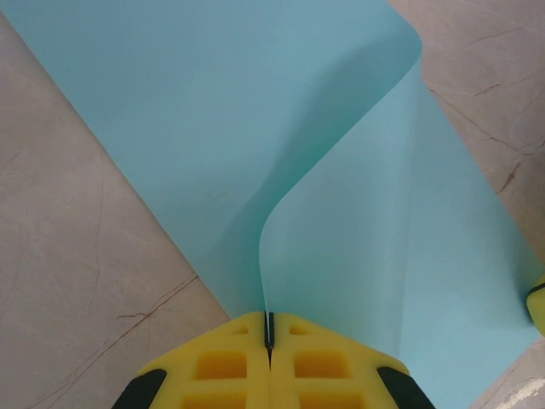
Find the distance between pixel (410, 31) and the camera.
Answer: About 0.109 metres.
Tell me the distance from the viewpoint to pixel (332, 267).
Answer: About 0.102 metres.
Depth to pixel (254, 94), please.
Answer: About 0.099 metres.
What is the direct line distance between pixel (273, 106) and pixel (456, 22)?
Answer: About 0.072 metres.
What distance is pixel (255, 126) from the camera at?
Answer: About 0.099 metres.
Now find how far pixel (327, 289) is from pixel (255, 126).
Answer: About 0.053 metres.
